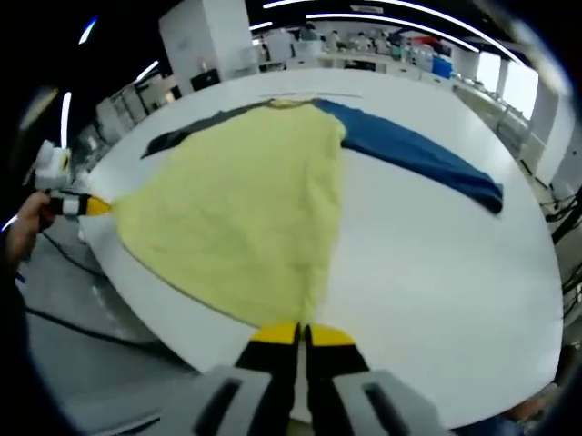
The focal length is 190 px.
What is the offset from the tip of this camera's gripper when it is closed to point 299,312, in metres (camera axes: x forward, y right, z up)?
(0.002, -0.011, -0.001)

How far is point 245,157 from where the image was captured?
0.759ft

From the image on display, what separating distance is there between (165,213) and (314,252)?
0.205 m

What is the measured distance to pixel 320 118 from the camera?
26.3 cm

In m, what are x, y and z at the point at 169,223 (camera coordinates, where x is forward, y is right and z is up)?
(0.199, -0.160, 0.012)

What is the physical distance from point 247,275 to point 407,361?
0.463 ft

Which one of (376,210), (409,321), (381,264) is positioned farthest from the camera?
(376,210)

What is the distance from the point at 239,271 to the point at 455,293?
7.15 inches

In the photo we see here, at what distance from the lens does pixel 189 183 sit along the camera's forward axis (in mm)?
231

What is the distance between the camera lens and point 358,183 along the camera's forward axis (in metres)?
0.181

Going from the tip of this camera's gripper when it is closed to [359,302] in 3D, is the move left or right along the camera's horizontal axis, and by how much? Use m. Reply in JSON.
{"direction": "right", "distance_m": 0.032}

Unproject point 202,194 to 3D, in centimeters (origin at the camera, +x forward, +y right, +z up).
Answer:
(21.2, -11.8, 4.7)

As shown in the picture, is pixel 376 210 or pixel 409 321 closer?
pixel 409 321

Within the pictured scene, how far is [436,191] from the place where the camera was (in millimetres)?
163

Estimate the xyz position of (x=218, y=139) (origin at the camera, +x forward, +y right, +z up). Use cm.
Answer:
(28.1, -13.7, 16.2)

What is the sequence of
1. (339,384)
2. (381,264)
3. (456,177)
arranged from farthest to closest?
(456,177)
(381,264)
(339,384)

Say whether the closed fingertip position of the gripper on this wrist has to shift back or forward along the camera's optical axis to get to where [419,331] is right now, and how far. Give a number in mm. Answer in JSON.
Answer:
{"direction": "back", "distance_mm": 22}

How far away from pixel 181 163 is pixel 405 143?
0.360 meters

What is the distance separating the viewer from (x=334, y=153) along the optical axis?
20.9 centimetres

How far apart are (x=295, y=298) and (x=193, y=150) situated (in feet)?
1.011

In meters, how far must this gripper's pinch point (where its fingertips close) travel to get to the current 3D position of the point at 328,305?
0.011

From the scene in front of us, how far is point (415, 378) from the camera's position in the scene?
87mm

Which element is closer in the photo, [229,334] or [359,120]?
[229,334]

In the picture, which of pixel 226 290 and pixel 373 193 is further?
pixel 373 193

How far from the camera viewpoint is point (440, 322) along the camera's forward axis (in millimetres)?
103

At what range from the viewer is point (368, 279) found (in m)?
0.133

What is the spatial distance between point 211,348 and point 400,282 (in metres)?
0.157
